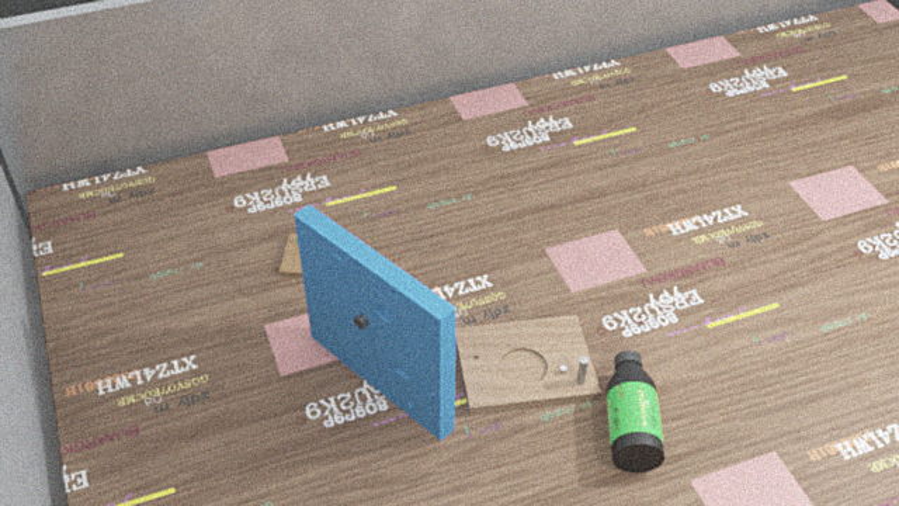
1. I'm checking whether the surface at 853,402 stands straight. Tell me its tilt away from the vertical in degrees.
90
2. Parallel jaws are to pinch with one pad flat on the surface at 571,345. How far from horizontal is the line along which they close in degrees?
90
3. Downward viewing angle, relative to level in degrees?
45
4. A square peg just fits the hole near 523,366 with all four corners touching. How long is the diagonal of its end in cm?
5.2
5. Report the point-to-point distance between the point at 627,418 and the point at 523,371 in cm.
13.9
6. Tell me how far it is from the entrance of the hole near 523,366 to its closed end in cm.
0.5
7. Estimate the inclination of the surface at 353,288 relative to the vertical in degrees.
0
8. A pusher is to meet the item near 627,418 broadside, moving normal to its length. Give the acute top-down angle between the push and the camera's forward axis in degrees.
88
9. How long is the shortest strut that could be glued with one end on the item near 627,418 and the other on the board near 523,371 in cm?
0.7
